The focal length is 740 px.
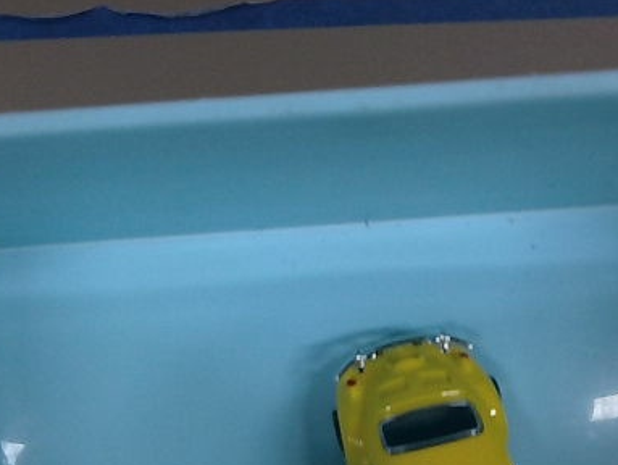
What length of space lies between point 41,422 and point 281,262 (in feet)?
0.286

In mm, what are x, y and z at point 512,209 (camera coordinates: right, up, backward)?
(60, 7, -222)

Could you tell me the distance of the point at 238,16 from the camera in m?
0.237

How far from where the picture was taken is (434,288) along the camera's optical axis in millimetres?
224

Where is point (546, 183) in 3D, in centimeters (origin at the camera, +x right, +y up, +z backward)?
(5.9, 1.2, -19.0)

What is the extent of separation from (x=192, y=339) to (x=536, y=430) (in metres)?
0.106

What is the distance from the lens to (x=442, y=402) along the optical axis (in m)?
0.196

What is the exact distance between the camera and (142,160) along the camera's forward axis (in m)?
0.141

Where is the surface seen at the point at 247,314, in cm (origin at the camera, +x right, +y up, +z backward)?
(-1.8, -2.5, -22.3)

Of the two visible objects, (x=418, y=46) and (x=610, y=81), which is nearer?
(x=610, y=81)

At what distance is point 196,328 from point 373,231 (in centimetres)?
6.1

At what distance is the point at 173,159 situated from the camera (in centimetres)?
14.1

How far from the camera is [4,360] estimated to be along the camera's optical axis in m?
0.221

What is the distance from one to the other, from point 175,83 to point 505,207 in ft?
0.349

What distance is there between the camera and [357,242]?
22.6cm

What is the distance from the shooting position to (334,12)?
238 millimetres

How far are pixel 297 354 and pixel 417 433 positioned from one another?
4.5cm

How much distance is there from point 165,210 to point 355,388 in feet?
0.231

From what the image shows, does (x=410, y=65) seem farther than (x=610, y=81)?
Yes

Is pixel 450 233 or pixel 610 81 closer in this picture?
pixel 610 81

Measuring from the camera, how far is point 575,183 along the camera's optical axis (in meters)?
0.192
